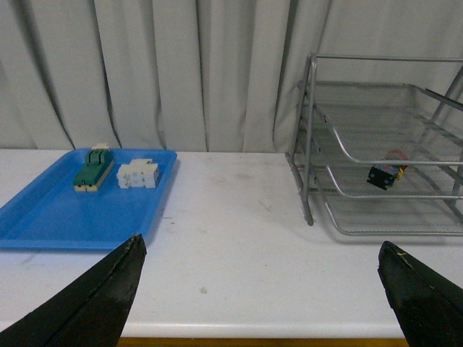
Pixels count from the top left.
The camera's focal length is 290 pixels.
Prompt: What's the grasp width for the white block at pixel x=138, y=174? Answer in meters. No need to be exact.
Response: Around 0.08 meters, I'd say.

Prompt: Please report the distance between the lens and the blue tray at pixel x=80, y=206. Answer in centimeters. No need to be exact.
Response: Roughly 55 centimeters.

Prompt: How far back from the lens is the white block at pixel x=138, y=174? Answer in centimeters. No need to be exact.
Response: About 59 centimeters from the camera.

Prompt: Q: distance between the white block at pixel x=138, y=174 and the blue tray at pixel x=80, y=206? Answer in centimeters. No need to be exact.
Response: roughly 12 centimeters

